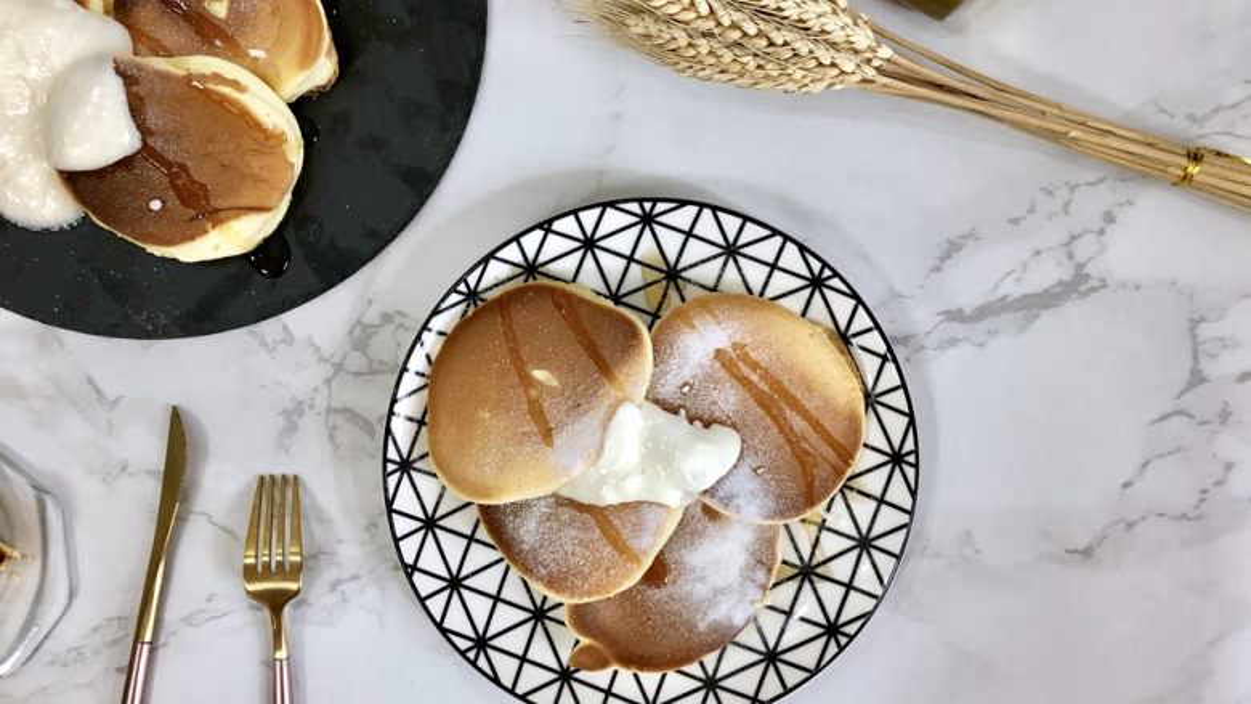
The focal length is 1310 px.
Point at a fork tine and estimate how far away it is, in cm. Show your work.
Location: (281, 523)
Endpoints: (281, 570), (283, 475)
Size in pixels = √((283 − 281)² + (570 − 475)²) = 95 px
Physical size ≈ 4.2 cm
Depth = focal length × physical size / size in pixels = 1310 × 4.2 / 95 = 57.9 cm
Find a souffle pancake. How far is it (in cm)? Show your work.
Location: (196, 159)
Endpoints: (119, 233), (273, 92)
Size in pixels = √((273 − 119)² + (233 − 92)²) = 209 px
Physical size ≈ 8.5 cm
Depth = focal length × physical size / size in pixels = 1310 × 8.5 / 209 = 53.3 cm
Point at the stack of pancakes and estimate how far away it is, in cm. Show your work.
Location: (557, 428)
Endpoints: (429, 416), (833, 493)
Size in pixels = √((833 − 429)² + (493 − 416)²) = 411 px
Physical size ≈ 17.0 cm
Depth = focal length × physical size / size in pixels = 1310 × 17.0 / 411 = 54.2 cm
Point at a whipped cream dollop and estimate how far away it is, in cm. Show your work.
Location: (655, 459)
Endpoints: (557, 491), (741, 440)
Size in pixels = √((741 − 557)² + (491 − 440)²) = 191 px
Physical size ≈ 7.8 cm
Depth = focal length × physical size / size in pixels = 1310 × 7.8 / 191 = 53.5 cm
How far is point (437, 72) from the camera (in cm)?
55.8
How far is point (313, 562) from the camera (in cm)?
59.5
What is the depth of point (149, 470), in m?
0.597
